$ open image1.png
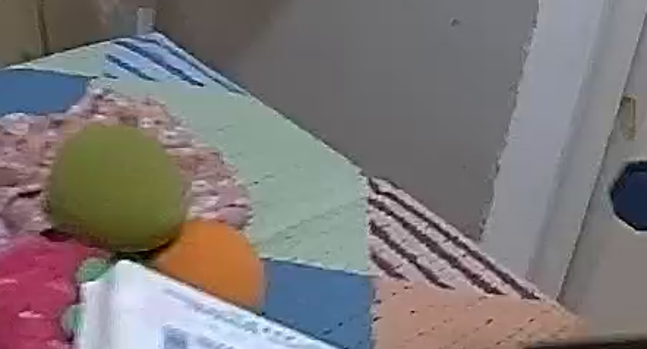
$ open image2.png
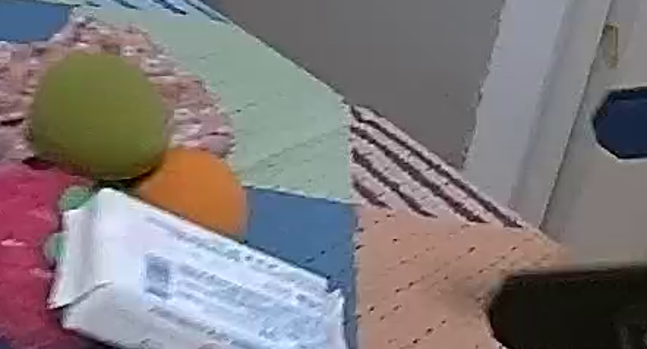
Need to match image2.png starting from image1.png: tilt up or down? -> Down.
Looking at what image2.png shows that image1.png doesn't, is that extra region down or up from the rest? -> Down.
